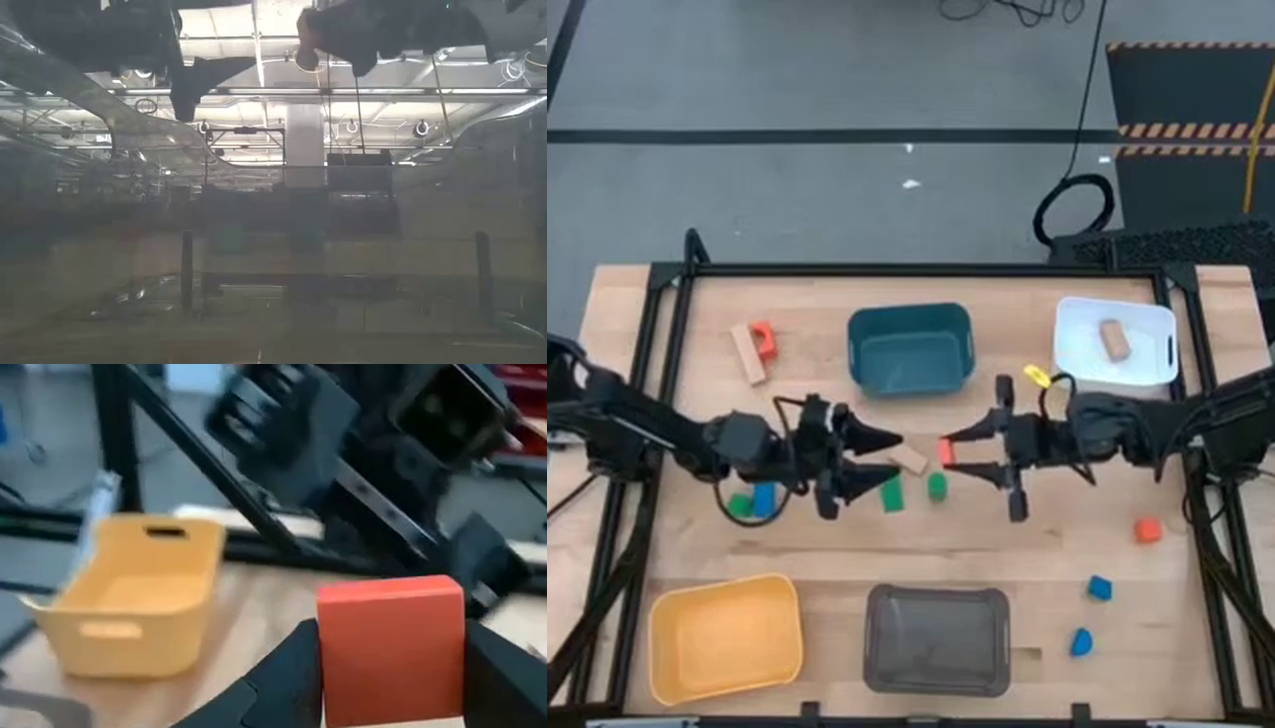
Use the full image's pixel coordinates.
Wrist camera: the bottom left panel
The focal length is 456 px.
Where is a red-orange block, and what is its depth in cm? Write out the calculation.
Pixel: (391, 651)
Opposite edges: (388, 580), (399, 721)
Apparent size = √((399 - 388)² + (721 - 580)²) = 141 px
Physical size ≈ 3.0 cm
Distance from the camera = focal length × physical size / apparent size = 456 × 3.0 / 141 = 9.7 cm
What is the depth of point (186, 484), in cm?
325.8
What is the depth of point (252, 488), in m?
0.624
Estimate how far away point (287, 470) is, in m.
0.189
